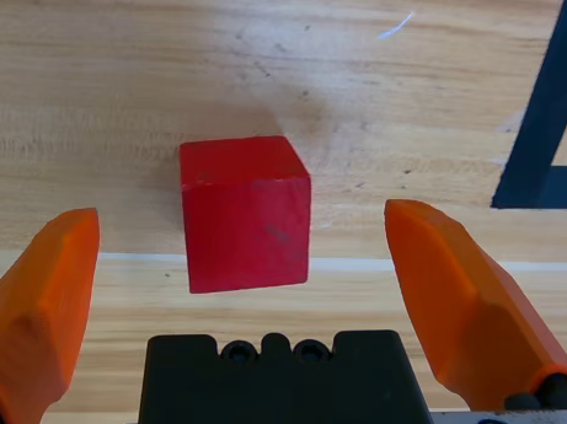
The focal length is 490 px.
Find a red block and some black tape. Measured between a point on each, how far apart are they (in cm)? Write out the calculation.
Red block: pixel (245, 212), depth ≈ 14.9 cm
Black tape: pixel (559, 106), depth ≈ 18.7 cm
Gap across the image ≈ 13.1 cm
Depth gap = 18.7 − 14.9 = 3.8 cm
Distance = √(gap across the image² + depth gap²) = √(13.1² + 3.8²) = 13.6 cm
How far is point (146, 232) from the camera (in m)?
0.20
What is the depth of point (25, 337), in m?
0.09
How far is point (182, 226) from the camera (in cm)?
19.6
